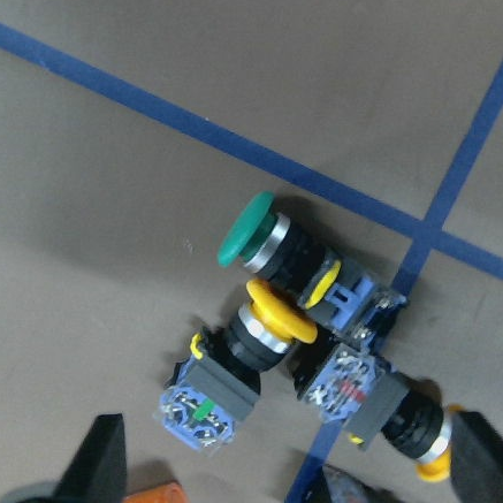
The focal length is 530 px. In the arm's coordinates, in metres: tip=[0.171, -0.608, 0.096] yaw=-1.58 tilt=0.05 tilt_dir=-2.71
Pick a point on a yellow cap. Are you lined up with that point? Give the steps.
Yellow cap: at (281, 318)
Where the gripper would land: (275, 340)
Error right in the image ≈ 0.002 m
Error up in the image ≈ 0.011 m
Image right, in the arm's axes = (cos(yaw), sin(yaw)) = (cos(-1.58), sin(-1.58)) = (-0.009, -1.000)
Image up, in the arm's axes = (-sin(yaw), cos(yaw)) = (1.000, -0.009)
Move = error right × image right + error up × image up = 0.002 × (-0.009, -1.000) + 0.011 × (1.000, -0.009) = (0.011, -0.002) m
Target = tip + move = (0.171, -0.608) + (0.011, -0.002) = (0.182, -0.610) m
Distance to move = √(0.011² + (-0.002)²) = 0.011 m
Lined up (within 0.02 m)? 0.011 < 0.02, so yes
